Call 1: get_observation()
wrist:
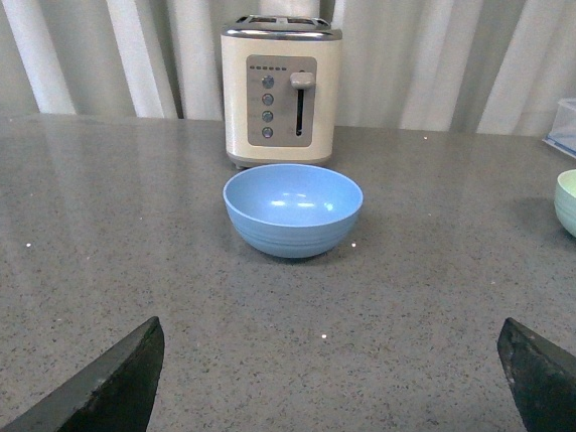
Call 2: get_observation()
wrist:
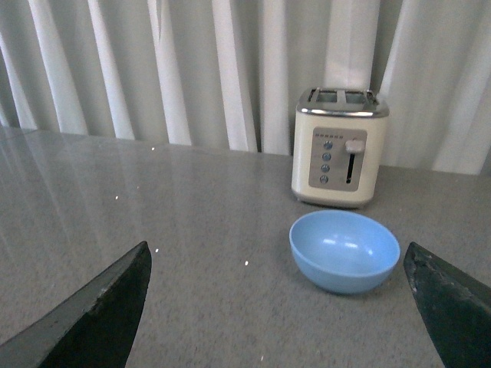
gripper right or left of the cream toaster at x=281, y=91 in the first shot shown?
Right.

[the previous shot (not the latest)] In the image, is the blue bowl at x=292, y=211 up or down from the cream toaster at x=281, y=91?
Down.

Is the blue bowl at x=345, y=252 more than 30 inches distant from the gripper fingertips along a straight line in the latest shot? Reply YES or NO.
NO.

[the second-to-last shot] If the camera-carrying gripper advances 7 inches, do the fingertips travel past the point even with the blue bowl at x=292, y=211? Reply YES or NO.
NO.

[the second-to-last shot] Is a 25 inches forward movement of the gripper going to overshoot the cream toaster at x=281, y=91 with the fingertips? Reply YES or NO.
YES.

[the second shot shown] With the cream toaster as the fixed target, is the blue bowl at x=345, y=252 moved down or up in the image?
Up.

